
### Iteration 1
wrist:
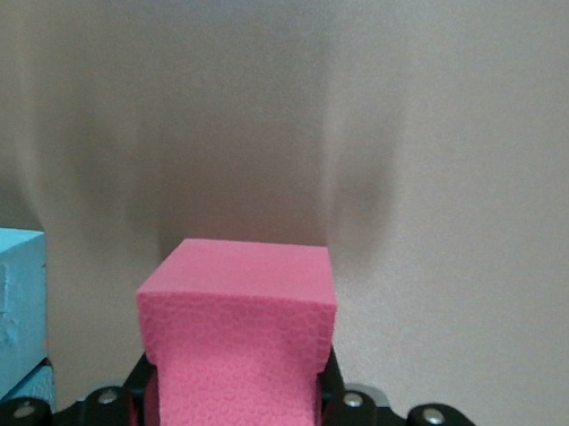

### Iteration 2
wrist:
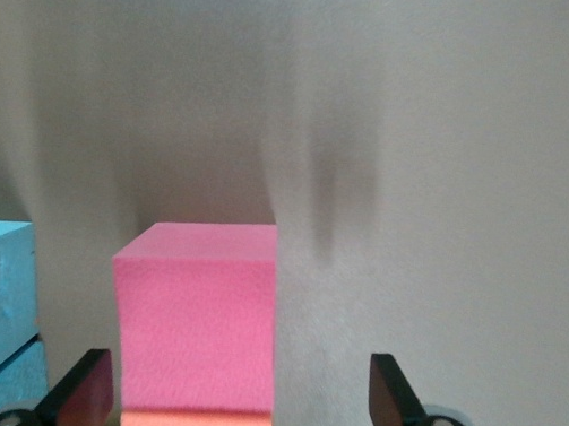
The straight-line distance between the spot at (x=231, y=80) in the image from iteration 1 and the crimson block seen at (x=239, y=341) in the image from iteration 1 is 9.9 cm.
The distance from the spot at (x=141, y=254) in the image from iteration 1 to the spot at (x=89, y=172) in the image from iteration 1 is 4.0 cm.
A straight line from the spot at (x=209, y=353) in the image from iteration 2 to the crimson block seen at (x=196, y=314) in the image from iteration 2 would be 1.5 cm long.
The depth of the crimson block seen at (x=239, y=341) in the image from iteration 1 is 12.7 cm.
